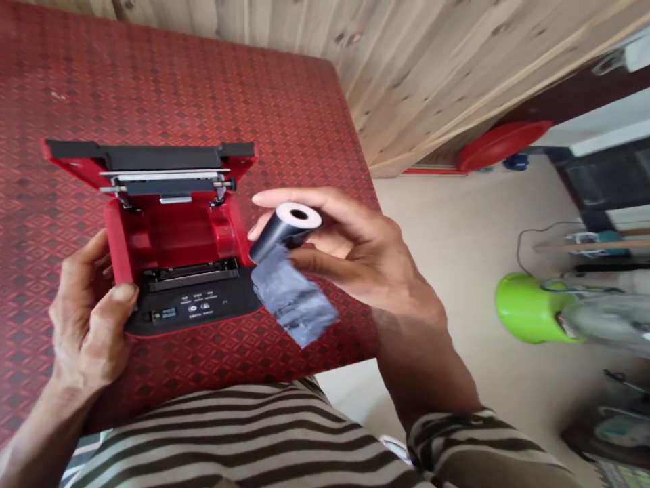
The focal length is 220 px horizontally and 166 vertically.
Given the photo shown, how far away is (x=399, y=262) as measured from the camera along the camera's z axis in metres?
0.161

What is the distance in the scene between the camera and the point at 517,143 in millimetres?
1965

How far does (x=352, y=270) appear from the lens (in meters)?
0.151

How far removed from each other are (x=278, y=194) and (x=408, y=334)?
0.194m

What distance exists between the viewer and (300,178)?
14.05 inches

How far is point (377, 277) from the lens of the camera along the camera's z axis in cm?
15.7

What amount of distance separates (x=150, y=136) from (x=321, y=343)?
449 millimetres

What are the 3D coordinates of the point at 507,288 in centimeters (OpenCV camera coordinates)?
(122.3, 41.7, 209.1)

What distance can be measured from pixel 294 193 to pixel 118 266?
158 mm

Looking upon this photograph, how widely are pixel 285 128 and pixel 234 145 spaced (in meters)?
0.289

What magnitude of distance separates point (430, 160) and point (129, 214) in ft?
6.553

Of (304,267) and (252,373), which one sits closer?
(304,267)

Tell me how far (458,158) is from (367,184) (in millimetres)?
1771

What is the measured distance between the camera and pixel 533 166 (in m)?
2.663

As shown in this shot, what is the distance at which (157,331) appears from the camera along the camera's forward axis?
13.4cm

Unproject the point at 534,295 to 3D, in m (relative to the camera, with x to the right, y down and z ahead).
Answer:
(1.352, 0.468, 2.071)

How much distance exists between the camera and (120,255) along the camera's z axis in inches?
5.29

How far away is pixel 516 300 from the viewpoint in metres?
2.082

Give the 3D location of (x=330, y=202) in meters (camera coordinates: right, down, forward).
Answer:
(0.002, -0.034, 0.141)

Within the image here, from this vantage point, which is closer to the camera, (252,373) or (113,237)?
(113,237)
